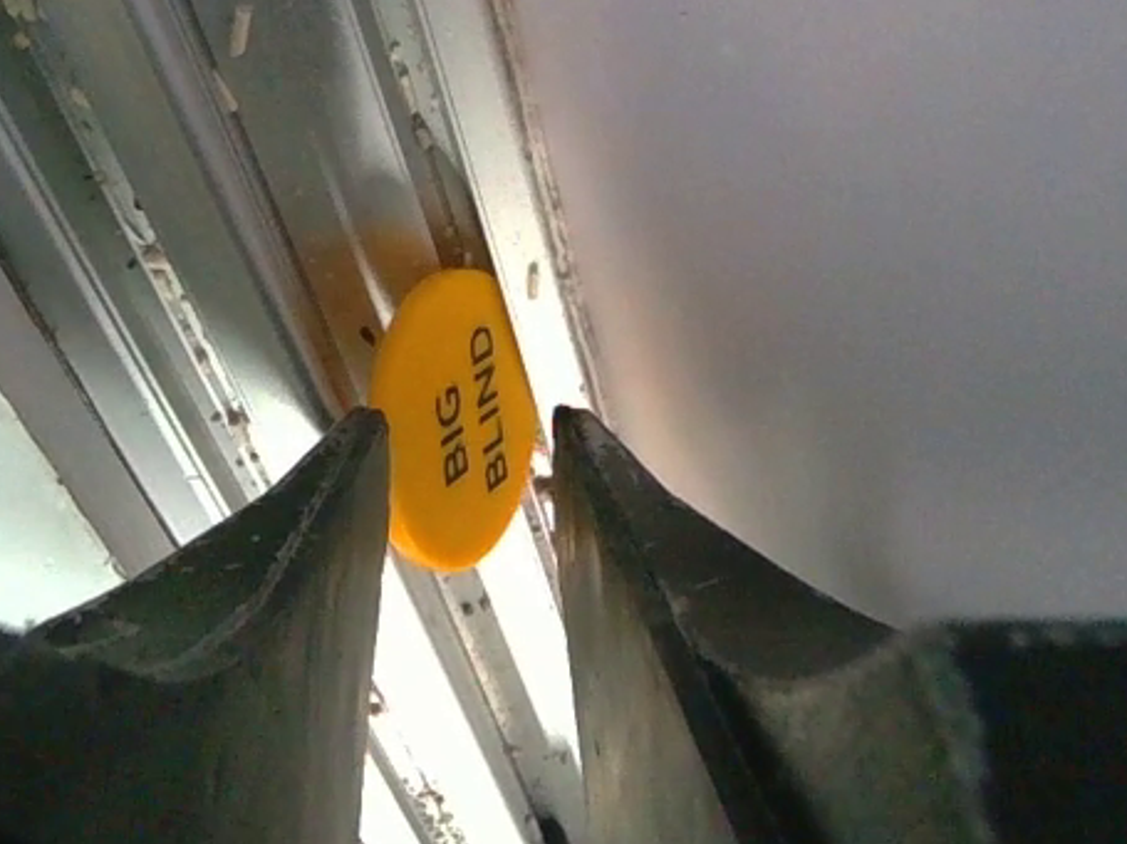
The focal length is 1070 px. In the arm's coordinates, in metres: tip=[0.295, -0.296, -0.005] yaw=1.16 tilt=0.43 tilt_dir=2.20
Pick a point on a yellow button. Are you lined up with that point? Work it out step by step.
Yellow button: pixel (449, 377)
Where the gripper would land: (442, 355)
Error right in the image ≈ 0.001 m
Error up in the image ≈ -0.004 m
Image right, in the arm's axes = (cos(yaw), sin(yaw)) = (cos(1.16), sin(1.16)) = (0.399, 0.917)
Image up, in the arm's axes = (-sin(yaw), cos(yaw)) = (-0.917, 0.399)
Move = error right · image right + error up · image up = 0.001 · (0.399, 0.917) + (-0.004) · (-0.917, 0.399) = (0.004, -0.001) m
New position = tip + move = (0.295, -0.296) + (0.004, -0.001) = (0.299, -0.297) m
Distance to move = √(0.004² + (-0.001)²) = 0.004 m
Lined up (within 0.02 m)? 0.004 < 0.02, so yes
